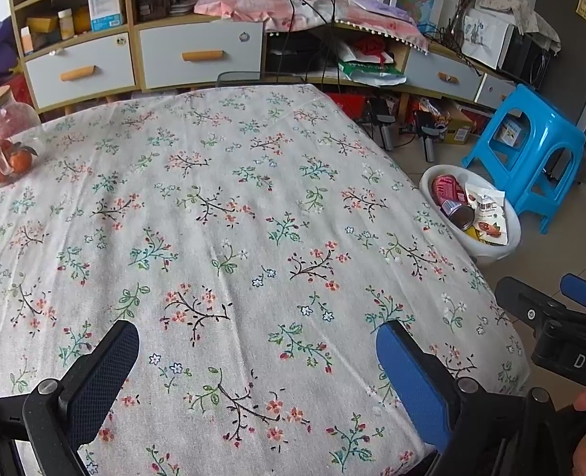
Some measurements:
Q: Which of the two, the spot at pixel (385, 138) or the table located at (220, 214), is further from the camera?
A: Looking at the spot at pixel (385, 138) and the table located at (220, 214), the one further back is the spot at pixel (385, 138).
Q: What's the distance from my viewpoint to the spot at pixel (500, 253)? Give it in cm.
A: Looking through the camera, the spot at pixel (500, 253) is about 33.8 cm away.
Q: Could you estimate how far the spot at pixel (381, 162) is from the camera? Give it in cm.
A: From the lens, the spot at pixel (381, 162) is about 39.5 cm away.
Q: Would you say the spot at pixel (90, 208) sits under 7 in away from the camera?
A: no
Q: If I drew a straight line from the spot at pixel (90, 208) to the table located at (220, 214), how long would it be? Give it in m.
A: The table located at (220, 214) lies at a distance from the spot at pixel (90, 208) of about 0.148 m.
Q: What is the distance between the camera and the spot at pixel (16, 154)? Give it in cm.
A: The camera sees the spot at pixel (16, 154) at a depth of 26.8 cm.
